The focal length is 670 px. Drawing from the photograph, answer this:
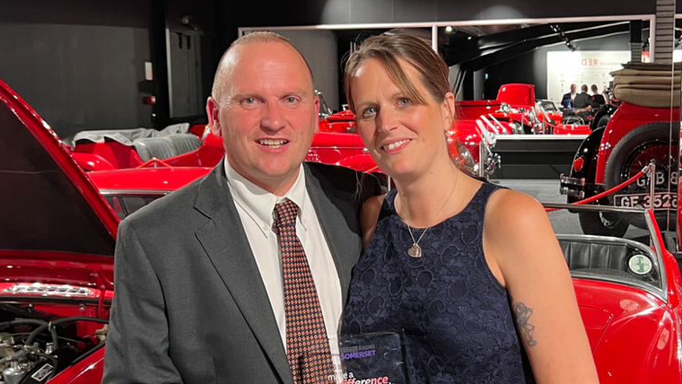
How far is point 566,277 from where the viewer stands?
1.44m

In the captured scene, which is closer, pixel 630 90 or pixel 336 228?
pixel 336 228

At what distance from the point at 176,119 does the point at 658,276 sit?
11513 millimetres

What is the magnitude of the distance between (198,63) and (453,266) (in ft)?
42.9

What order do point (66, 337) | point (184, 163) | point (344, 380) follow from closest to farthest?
1. point (344, 380)
2. point (66, 337)
3. point (184, 163)

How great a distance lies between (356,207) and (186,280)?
1.80ft

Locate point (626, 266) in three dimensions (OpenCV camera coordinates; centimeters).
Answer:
(133, 35, 307)

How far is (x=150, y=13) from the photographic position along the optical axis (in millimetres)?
12448

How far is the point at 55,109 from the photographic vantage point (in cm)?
1043

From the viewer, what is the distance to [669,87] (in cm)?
739

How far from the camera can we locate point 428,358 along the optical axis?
1.54 meters

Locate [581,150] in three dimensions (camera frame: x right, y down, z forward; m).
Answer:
(2.88, -0.50, 7.97)

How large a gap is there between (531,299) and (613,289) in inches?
63.1

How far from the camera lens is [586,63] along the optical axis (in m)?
11.4

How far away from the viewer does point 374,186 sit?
79.2 inches

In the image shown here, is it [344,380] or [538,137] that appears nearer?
[344,380]

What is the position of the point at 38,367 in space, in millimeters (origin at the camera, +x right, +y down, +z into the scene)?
(-884, 513, 1988)

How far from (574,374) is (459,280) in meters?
0.32

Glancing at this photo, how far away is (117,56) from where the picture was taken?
1172cm

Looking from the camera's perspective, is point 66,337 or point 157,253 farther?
point 66,337

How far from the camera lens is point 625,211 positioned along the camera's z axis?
139 inches

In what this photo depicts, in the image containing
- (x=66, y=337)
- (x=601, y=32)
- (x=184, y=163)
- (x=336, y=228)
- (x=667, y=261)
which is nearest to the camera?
(x=336, y=228)

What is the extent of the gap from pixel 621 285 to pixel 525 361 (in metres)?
1.56
